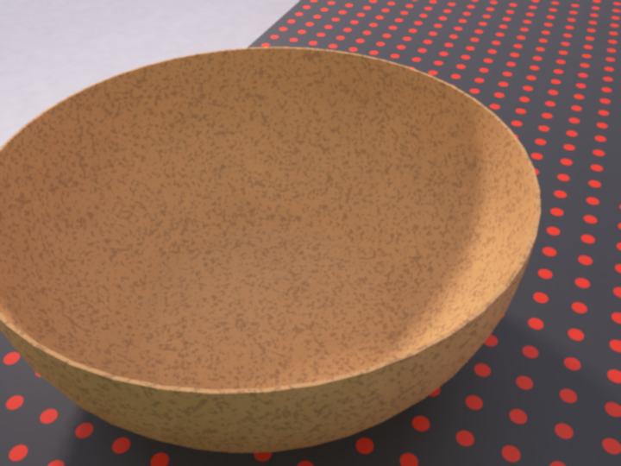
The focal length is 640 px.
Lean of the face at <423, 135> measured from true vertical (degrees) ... 15 degrees
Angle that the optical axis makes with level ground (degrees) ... 40 degrees
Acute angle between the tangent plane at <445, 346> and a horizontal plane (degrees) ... 88 degrees
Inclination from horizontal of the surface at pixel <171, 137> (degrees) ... 65 degrees
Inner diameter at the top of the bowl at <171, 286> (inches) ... 9.7 inches
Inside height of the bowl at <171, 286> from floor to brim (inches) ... 3.7 inches
